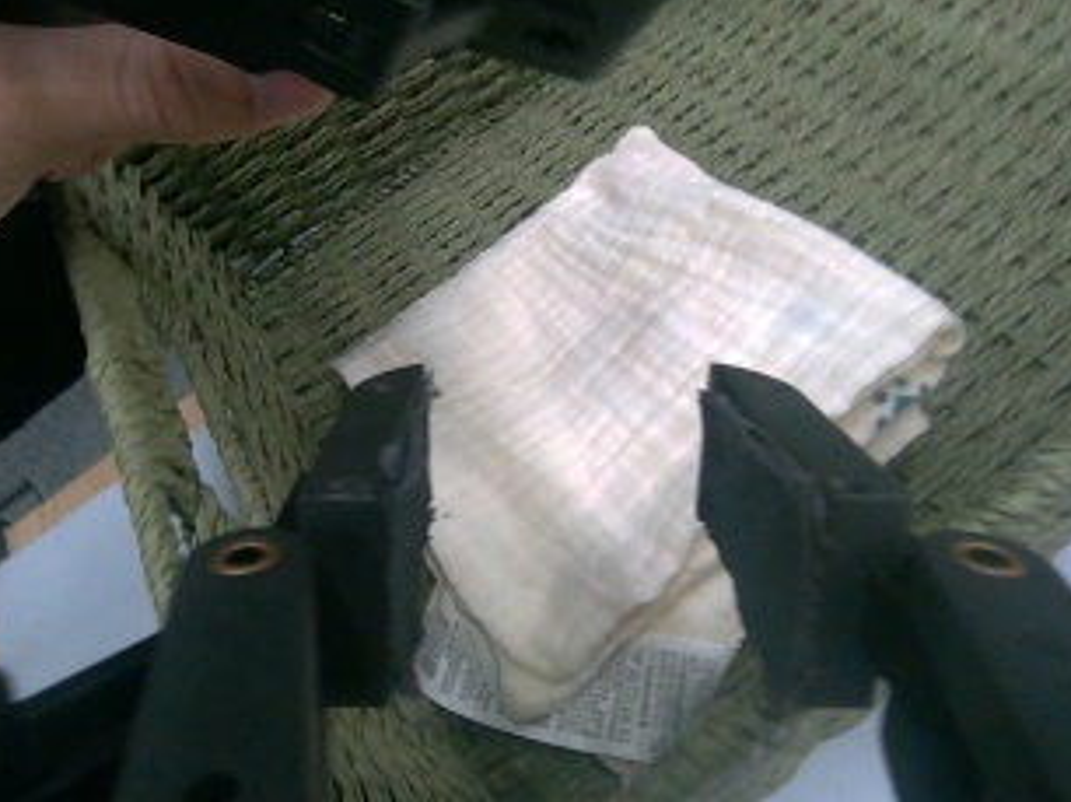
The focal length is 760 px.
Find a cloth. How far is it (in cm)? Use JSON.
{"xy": [659, 278], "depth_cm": 23.1}
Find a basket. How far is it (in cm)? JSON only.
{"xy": [985, 110], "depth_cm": 25.3}
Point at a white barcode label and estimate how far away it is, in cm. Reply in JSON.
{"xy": [656, 684], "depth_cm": 18.2}
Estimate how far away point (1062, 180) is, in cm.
23.1
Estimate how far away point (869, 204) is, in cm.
24.8
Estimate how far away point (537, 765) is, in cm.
19.3
